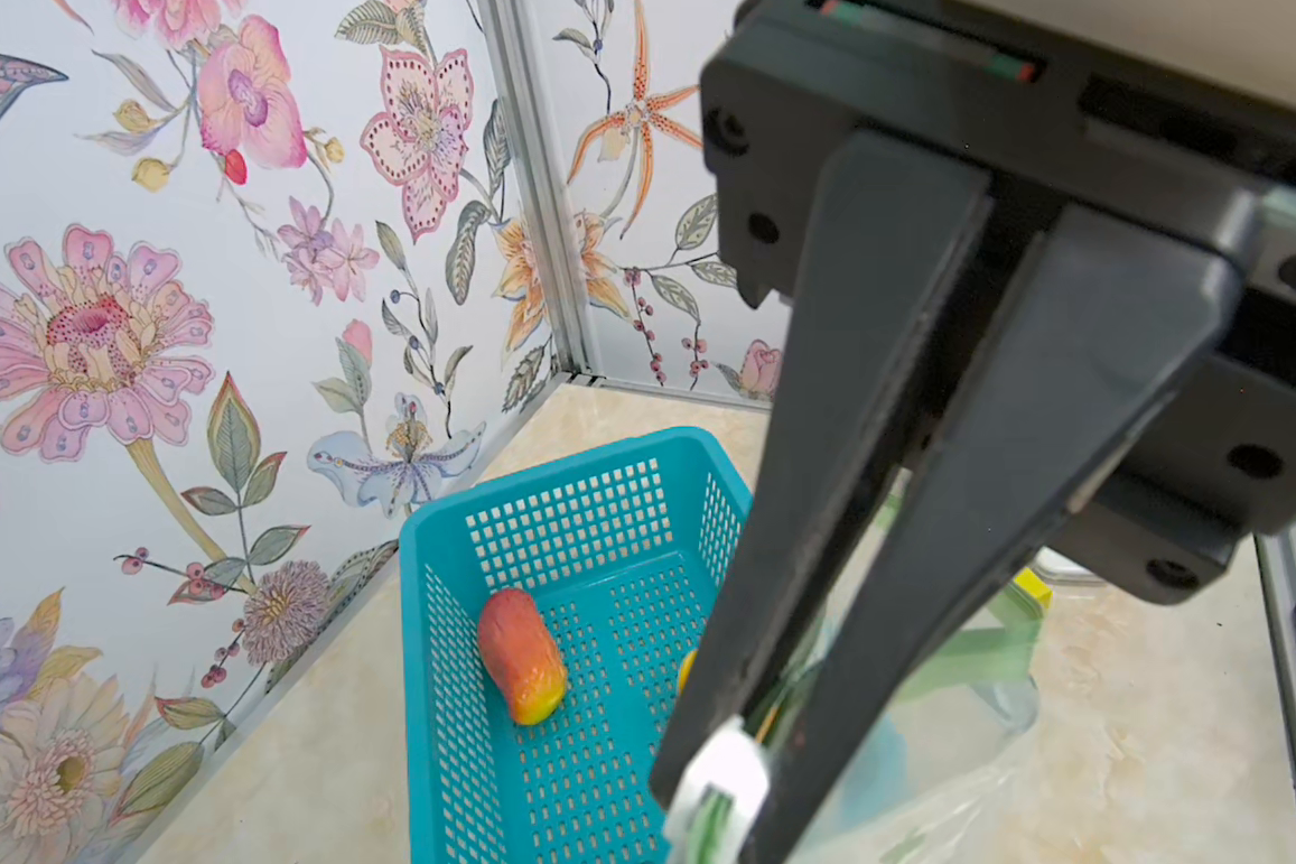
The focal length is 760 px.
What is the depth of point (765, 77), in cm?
9.7
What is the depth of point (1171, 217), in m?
0.08
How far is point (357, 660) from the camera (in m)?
0.64
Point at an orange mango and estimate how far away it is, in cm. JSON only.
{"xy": [520, 652], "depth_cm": 55.6}
